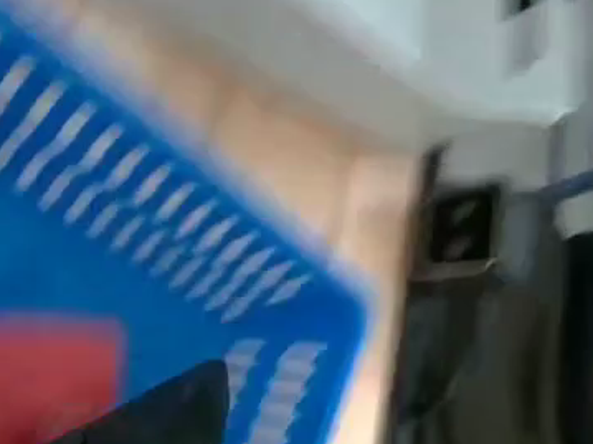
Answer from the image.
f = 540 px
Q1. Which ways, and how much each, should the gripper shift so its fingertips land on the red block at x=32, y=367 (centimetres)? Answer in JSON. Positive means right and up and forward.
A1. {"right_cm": -7.8, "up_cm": 0.1, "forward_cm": 0.1}

